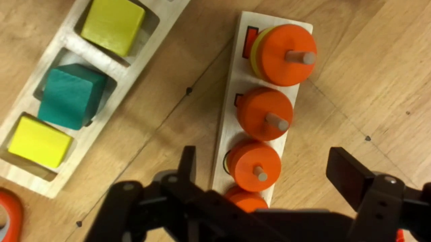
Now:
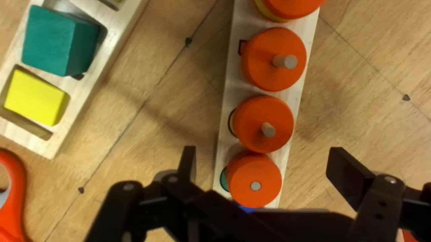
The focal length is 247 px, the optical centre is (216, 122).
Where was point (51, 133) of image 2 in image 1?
[55, 174]
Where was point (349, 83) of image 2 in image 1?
[324, 127]
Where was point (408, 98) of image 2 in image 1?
[369, 139]
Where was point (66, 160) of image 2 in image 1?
[66, 197]
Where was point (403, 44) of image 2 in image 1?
[366, 96]
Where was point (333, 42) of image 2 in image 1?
[312, 93]
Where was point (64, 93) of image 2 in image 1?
[71, 138]
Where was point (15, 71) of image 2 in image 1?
[22, 118]
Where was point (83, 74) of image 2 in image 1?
[92, 120]
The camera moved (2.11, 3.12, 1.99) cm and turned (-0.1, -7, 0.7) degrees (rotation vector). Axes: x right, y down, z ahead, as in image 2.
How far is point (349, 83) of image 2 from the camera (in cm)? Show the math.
Match in image 1: (324, 127)
Lens distortion: small
With the camera's turn undone = (324, 127) rotated by (0.1, 7, -0.7) degrees = (362, 125)
Parallax in y = 125 - 83 = 42 px
Pixels from centre = 125 - 122 = 3 px
Depth = (focal length × move down - pixels from centre × move ahead) / parallax = (247 × 3.12 - 3 × 1.99) / 42 = (770.64 - 5.97) / 42 = 764.67 / 42 = 18.2 cm
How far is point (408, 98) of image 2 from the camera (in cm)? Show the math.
Match in image 1: (369, 139)
Lens distortion: small
With the camera's turn undone = (369, 139) rotated by (0.1, 7, -0.7) degrees = (415, 138)
Parallax in y = 138 - 98 = 40 px
Pixels from centre = 138 - 122 = 16 px
Depth = (focal length × move down - pixels from centre × move ahead) / parallax = (247 × 3.12 - 16 × 1.99) / 40 = (770.64 - 31.84) / 40 = 738.8 / 40 = 18.5 cm
